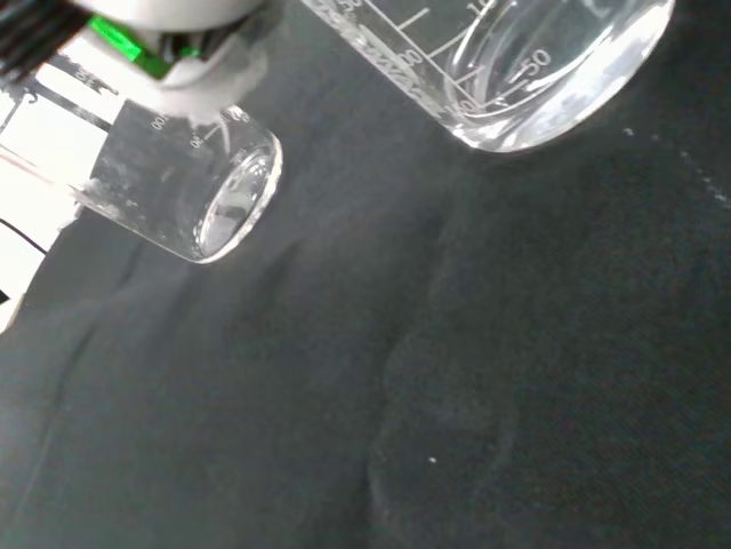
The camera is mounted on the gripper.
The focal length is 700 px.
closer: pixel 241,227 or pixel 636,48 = Pixel 636,48
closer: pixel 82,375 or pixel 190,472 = Pixel 190,472
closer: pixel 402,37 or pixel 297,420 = Pixel 402,37
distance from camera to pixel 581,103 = 15.1cm
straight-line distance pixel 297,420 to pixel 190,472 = 4.9cm
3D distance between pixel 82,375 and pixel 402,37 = 24.6cm
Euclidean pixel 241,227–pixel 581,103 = 15.0cm
